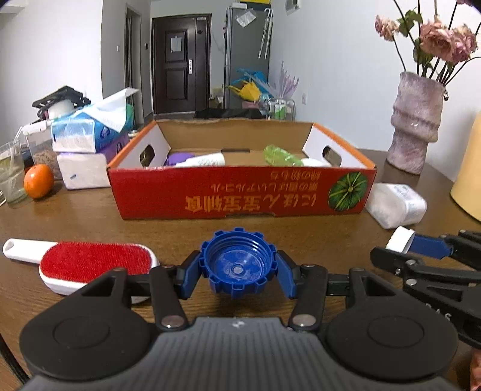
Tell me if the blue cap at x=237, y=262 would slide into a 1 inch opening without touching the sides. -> no
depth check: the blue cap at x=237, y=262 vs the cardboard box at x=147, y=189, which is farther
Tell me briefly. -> The cardboard box is further away.
